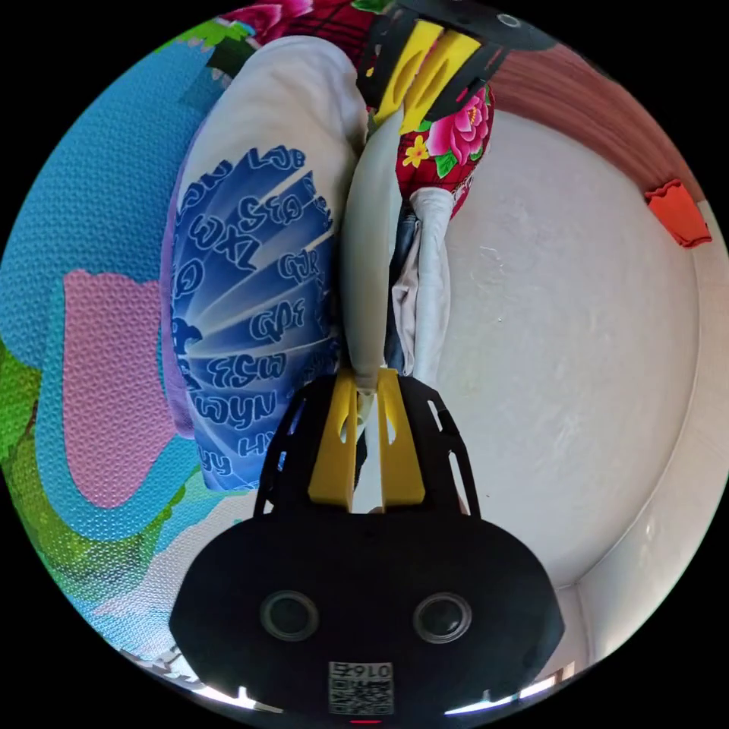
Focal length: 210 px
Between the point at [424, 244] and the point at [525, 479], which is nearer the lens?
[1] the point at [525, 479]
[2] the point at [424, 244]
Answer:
2
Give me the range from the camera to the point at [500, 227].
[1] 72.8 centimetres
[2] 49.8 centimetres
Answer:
1
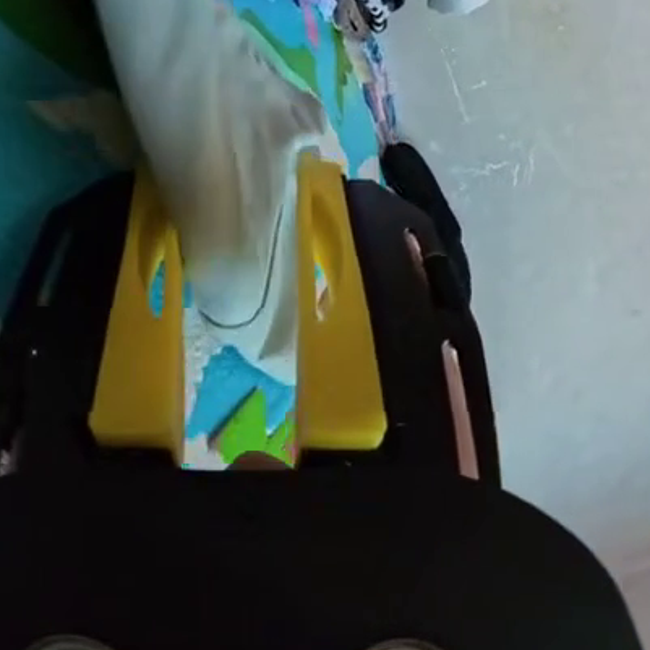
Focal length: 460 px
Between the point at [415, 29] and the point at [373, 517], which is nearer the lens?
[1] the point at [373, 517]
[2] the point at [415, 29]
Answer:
1
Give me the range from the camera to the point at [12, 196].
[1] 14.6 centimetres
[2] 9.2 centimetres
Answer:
1
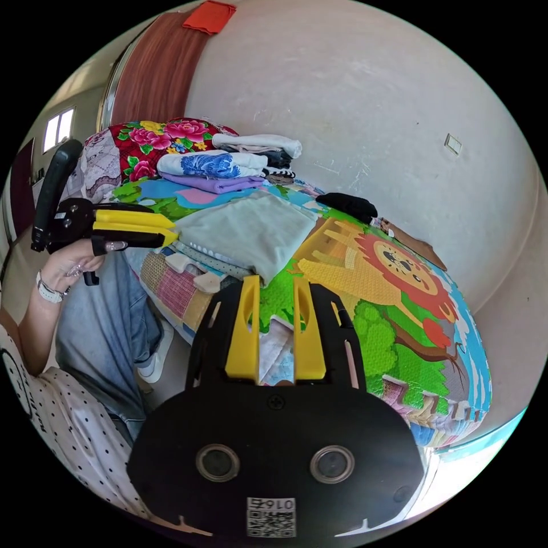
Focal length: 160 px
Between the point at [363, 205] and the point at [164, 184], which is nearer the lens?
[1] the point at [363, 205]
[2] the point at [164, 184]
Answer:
2
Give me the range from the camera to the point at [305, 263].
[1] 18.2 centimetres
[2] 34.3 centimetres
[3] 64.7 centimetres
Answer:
2
